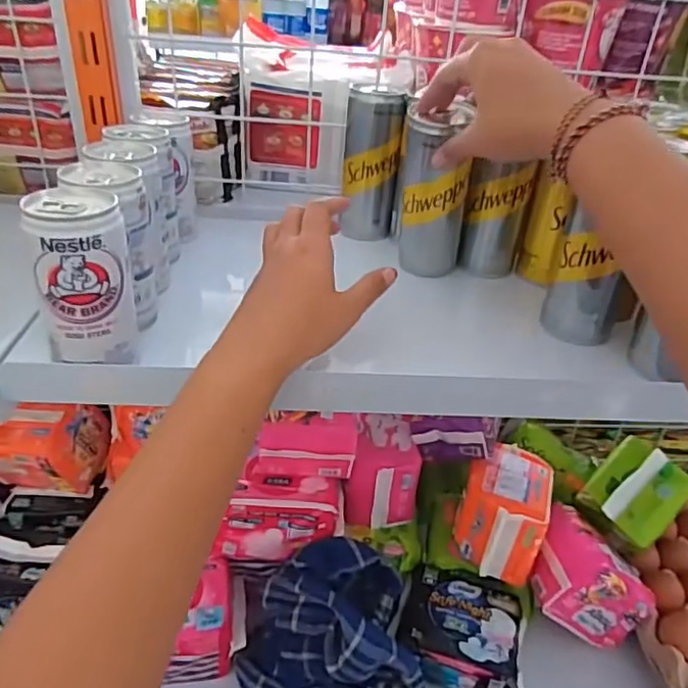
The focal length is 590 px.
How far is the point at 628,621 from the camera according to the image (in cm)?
61.4

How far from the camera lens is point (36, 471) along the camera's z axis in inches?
23.90

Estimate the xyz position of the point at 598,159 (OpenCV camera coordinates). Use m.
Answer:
(0.127, -0.092, 0.293)

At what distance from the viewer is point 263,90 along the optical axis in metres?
0.600

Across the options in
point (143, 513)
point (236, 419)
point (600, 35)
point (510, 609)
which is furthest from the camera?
point (510, 609)

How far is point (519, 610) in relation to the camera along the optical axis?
612 mm

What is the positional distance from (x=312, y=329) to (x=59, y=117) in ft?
1.243

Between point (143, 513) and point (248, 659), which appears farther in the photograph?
point (248, 659)

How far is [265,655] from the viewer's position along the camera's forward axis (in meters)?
0.580

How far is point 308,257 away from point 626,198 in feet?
0.573

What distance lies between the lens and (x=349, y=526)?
0.666 m

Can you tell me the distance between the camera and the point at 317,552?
2.007 feet

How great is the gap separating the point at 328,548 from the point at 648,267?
44.6cm

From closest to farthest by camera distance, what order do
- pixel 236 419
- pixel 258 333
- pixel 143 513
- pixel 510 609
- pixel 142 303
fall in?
pixel 143 513 → pixel 236 419 → pixel 258 333 → pixel 142 303 → pixel 510 609

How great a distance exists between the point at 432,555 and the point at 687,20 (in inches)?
25.94

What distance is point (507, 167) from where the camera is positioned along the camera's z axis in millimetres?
472

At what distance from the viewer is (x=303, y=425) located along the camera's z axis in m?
0.580

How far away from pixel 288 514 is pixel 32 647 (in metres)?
0.382

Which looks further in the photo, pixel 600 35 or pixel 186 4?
pixel 186 4

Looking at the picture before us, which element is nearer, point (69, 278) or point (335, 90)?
point (69, 278)

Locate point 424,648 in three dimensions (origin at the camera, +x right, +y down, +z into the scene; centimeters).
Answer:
(7.9, 29.9, 57.5)

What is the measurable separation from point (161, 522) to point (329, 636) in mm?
350

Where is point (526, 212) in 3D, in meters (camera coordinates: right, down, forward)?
(0.153, -0.110, 0.493)
